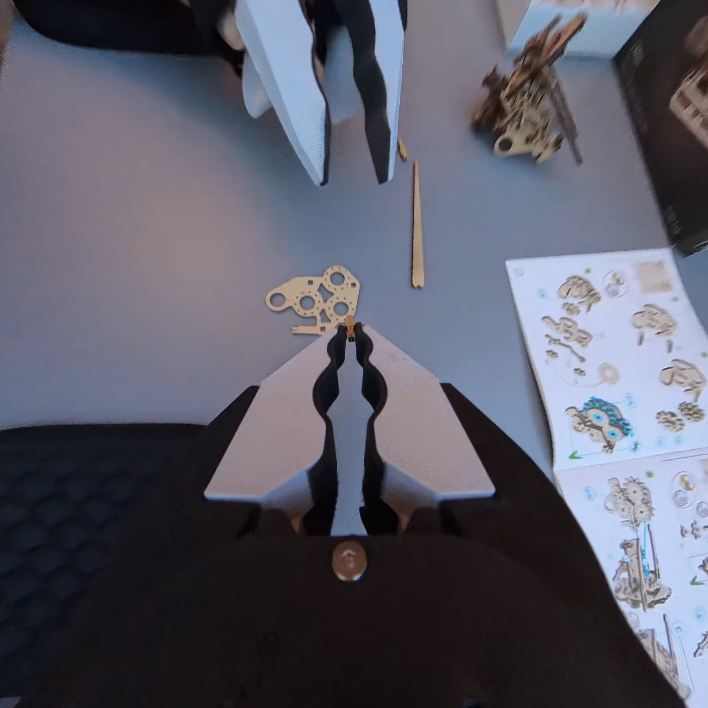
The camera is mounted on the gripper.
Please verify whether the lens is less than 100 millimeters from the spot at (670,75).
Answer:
no
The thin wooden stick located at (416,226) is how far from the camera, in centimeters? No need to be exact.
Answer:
From the viewpoint of this photo, the thin wooden stick located at (416,226) is 22 centimeters away.
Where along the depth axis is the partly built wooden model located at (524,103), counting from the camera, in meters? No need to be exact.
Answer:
The camera is separated from the partly built wooden model located at (524,103) by 0.21 meters.
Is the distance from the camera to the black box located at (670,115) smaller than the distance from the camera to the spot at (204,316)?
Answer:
no
